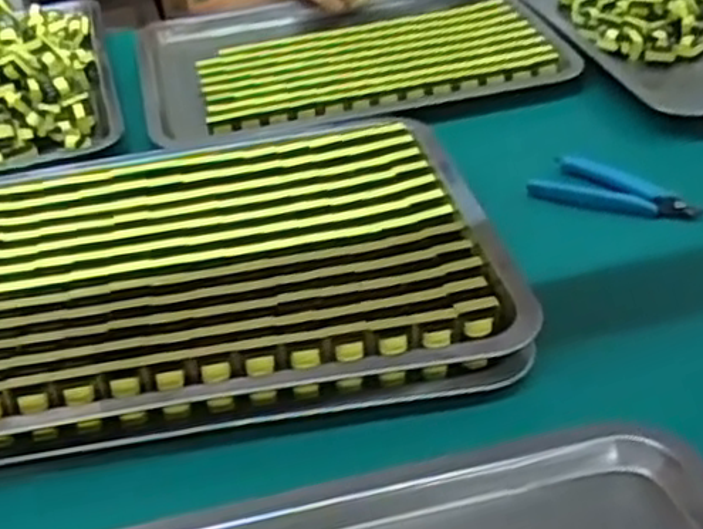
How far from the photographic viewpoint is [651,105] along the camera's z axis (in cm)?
79.3

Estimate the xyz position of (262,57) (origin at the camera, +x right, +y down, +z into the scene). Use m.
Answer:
(-0.086, -0.199, 0.901)

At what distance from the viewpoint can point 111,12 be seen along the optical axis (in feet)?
8.813

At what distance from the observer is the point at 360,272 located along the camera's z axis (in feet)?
1.845

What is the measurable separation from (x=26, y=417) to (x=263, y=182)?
0.249 meters

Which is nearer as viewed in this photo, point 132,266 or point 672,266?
point 132,266

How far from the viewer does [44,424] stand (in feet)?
1.608

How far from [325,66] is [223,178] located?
0.241 m

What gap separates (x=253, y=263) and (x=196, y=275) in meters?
0.036

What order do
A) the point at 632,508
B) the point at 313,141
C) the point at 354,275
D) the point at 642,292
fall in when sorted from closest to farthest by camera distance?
the point at 632,508 → the point at 354,275 → the point at 313,141 → the point at 642,292

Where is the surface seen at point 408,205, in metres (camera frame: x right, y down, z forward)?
(0.038, -0.039, 0.626)

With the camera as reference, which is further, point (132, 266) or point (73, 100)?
point (73, 100)

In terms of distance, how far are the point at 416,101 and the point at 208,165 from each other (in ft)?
0.770

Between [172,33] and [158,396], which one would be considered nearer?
[158,396]

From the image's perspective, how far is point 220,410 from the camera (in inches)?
20.54

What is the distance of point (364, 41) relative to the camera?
2.979ft

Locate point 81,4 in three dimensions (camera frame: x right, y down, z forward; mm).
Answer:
(-309, -297, 1063)

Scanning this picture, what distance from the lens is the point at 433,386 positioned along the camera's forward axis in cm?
53.7

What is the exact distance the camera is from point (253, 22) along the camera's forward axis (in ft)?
3.438

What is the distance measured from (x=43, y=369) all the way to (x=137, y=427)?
0.062 m

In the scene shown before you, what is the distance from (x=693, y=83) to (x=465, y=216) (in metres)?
0.350

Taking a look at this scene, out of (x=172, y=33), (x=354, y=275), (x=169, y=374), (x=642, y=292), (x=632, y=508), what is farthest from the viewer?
(x=172, y=33)

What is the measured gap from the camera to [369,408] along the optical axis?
1.772 ft
